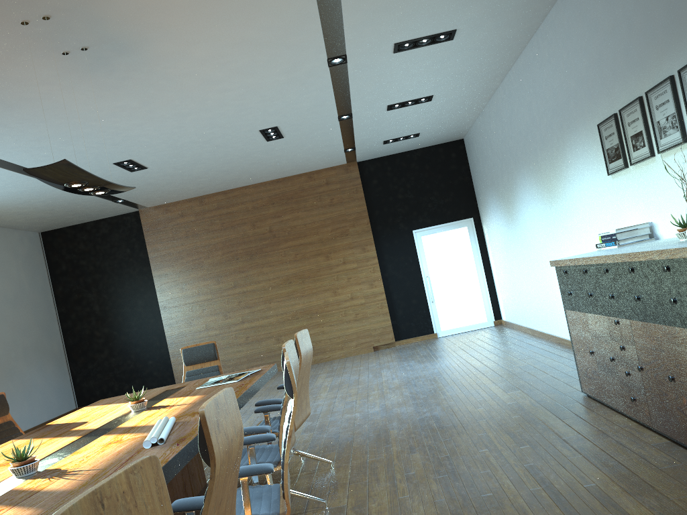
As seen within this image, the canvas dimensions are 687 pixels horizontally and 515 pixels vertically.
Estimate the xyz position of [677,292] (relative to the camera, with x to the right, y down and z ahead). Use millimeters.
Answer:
(1850, 39, 3288)

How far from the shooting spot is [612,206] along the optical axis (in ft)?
18.4

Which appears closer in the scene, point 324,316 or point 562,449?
point 562,449

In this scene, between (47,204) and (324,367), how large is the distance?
5.44 m

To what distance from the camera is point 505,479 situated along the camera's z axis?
374 cm

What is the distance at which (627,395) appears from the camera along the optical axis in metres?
4.30

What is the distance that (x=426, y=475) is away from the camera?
4.12 meters

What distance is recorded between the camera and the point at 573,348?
5312mm

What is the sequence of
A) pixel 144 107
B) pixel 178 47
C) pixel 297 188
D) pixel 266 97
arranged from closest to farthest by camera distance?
pixel 178 47 → pixel 144 107 → pixel 266 97 → pixel 297 188

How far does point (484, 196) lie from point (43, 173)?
27.4 feet

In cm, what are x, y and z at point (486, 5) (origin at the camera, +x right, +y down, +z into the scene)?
(135, -264, 562)

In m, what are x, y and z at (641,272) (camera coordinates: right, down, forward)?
(1.84, -0.08, 3.68)

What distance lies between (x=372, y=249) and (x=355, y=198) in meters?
1.05

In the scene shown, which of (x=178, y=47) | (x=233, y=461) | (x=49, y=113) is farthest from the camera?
(x=49, y=113)

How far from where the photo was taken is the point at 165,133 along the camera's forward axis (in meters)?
7.38

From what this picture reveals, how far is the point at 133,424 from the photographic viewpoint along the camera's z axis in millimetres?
3915

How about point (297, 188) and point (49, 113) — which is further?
point (297, 188)

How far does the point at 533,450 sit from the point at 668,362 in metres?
1.10

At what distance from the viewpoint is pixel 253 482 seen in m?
3.35

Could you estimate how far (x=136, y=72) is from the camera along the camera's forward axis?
5.45 metres

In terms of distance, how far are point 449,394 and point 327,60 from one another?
3.77 metres

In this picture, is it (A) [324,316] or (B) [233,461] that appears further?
(A) [324,316]

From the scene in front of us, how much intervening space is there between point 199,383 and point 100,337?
24.4 ft
